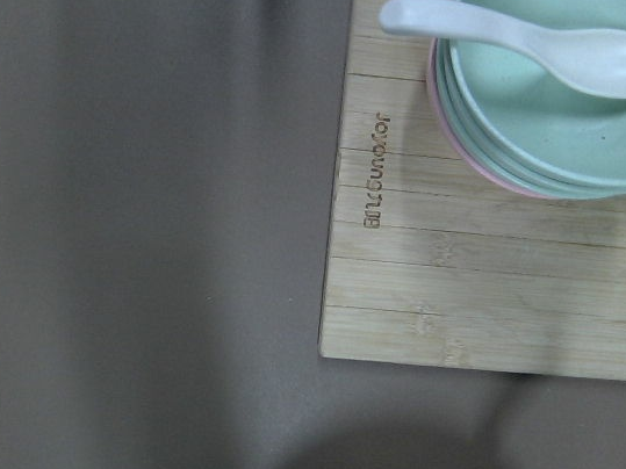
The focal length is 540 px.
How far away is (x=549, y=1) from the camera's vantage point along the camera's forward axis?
0.27 metres

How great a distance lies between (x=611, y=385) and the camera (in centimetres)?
37.0

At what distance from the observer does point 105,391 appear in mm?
349

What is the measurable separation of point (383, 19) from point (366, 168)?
0.12 metres

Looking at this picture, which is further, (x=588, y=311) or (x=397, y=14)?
(x=588, y=311)

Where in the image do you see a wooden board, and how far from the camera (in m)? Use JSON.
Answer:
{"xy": [486, 266], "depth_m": 0.340}

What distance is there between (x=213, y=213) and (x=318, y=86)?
10.5 centimetres

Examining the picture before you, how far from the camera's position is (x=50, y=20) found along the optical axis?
0.33 m

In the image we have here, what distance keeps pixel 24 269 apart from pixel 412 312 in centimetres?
24.8

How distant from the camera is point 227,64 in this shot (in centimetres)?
33.7

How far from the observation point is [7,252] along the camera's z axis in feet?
1.11

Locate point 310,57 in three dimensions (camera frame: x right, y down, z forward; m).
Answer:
(-0.002, -0.113, 0.340)

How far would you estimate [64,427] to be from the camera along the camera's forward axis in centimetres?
34.9

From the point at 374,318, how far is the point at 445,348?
1.95 inches

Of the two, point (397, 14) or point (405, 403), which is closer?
point (397, 14)

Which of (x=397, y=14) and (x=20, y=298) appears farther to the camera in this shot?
(x=20, y=298)

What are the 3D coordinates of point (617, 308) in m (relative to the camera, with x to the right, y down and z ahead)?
(0.194, 0.047, 0.348)

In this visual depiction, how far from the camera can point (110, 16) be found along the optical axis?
1.084 feet
